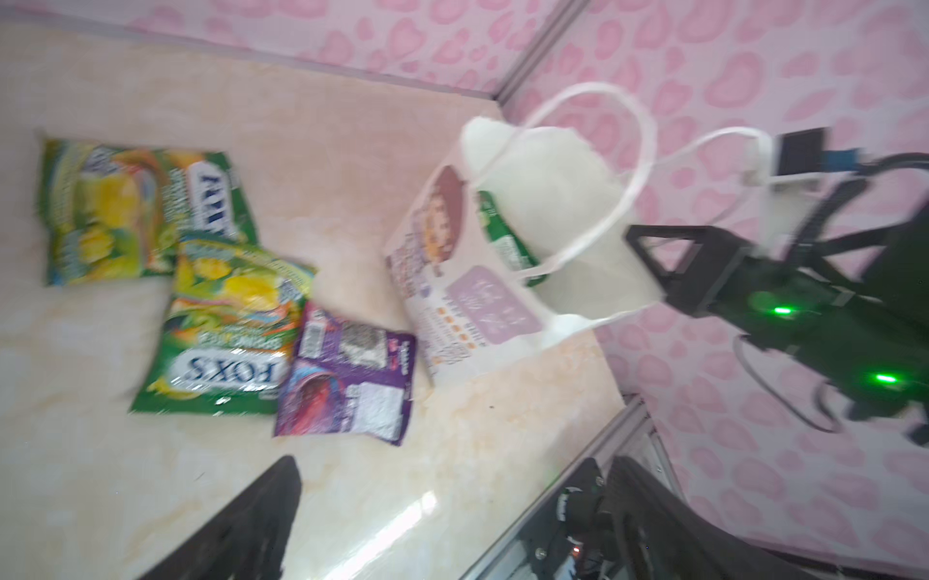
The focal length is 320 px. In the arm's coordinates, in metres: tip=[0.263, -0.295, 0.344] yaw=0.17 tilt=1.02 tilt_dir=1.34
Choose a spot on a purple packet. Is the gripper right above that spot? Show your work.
Purple packet: at (346, 391)
Spot straight below the gripper: (279, 461)
Error right in the picture ≈ 0.051 m
Error up in the picture ≈ 0.065 m
Picture right, in the arm's axes = (cos(yaw), sin(yaw)) = (cos(0.17), sin(0.17)) = (0.986, 0.169)
Picture up, in the arm's axes = (-sin(yaw), cos(yaw)) = (-0.169, 0.986)
Move = error right × picture right + error up × picture up = 0.051 × (0.986, 0.169) + 0.065 × (-0.169, 0.986) = (0.039, 0.073) m
New position = tip + move = (0.263, -0.295) + (0.039, 0.073) = (0.302, -0.222) m
Length of the move = √(0.039² + 0.073²) = 0.083 m
Lined up (within 0.02 m)? 0.083 ≥ 0.02, so no
